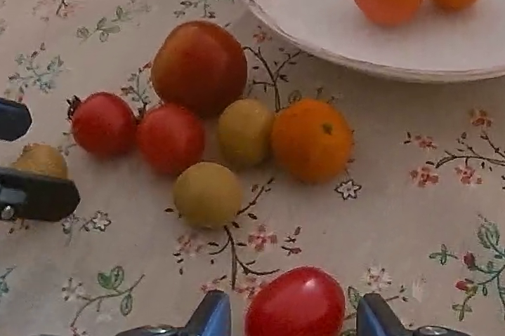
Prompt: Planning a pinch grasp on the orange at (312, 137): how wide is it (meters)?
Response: 0.033 meters

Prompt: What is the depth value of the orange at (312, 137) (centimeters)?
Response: 19.9 centimeters

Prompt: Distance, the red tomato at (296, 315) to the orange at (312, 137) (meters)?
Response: 0.080 meters

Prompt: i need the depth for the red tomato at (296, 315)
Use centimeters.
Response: 14.0 centimeters

